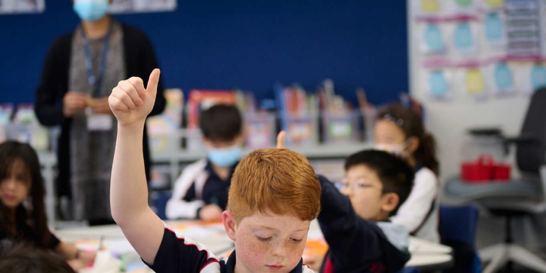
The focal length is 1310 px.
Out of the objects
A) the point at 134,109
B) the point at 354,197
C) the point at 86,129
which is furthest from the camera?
the point at 86,129

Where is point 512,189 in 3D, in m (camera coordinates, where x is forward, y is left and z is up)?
(8.35, -1.53, -0.34)

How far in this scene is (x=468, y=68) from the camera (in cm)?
991

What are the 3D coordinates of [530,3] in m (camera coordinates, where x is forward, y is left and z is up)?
(9.81, -1.92, 0.99)

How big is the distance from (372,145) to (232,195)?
22.6ft

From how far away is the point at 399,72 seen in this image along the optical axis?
32.5ft

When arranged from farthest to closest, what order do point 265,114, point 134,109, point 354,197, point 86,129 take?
point 265,114
point 86,129
point 354,197
point 134,109

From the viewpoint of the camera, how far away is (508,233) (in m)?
8.73

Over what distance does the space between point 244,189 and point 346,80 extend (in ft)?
25.4

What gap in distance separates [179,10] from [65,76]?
12.7 feet

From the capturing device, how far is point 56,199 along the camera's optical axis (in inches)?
345

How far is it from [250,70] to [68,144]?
4070mm

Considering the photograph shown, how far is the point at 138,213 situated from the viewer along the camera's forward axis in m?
2.11

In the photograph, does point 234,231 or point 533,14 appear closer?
point 234,231

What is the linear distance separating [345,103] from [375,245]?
255 inches

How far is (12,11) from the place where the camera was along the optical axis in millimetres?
9773

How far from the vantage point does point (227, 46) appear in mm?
9844

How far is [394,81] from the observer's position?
9.89m

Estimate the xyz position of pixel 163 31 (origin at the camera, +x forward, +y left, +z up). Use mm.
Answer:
(9766, 815, 781)

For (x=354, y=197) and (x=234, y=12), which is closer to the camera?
(x=354, y=197)

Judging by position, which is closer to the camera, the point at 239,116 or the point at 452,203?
the point at 239,116

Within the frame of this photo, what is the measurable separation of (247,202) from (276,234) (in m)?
0.08

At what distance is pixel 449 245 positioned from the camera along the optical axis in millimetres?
5324
